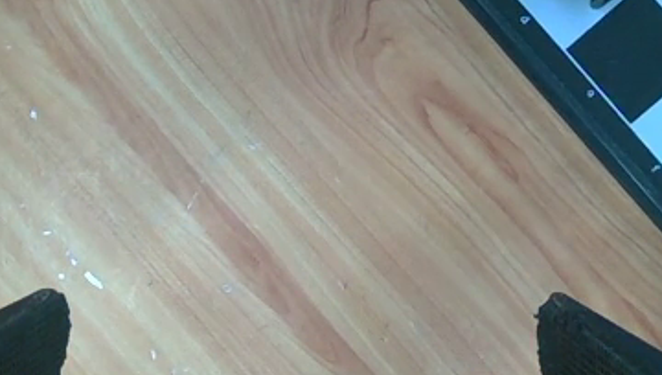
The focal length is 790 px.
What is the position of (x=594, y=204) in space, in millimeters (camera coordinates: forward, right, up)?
(305, 102, -7)

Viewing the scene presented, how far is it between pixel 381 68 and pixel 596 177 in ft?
0.305

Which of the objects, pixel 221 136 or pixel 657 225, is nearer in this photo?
pixel 657 225

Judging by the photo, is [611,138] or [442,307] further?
[442,307]

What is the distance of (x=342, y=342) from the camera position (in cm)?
31.2

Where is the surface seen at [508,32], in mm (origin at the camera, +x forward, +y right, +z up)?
(285, 64, 56)

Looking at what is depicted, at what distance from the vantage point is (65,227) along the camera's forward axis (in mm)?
317

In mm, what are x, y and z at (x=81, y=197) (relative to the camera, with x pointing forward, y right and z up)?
(317, -100, -4)

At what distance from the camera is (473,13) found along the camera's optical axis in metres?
0.290

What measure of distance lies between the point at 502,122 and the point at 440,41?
0.039 m

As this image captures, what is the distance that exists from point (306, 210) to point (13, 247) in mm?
120

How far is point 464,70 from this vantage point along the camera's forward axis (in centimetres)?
30.7

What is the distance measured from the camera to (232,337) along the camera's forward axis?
0.314 m

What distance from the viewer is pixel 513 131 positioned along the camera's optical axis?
12.05 inches

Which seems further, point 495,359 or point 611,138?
point 495,359

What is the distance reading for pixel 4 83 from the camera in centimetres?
31.7

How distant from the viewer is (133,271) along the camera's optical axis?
31.6 cm

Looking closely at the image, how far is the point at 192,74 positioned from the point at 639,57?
167 mm

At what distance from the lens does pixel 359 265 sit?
31.1 centimetres

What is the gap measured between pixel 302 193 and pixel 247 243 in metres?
0.029

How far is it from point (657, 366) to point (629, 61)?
202 millimetres
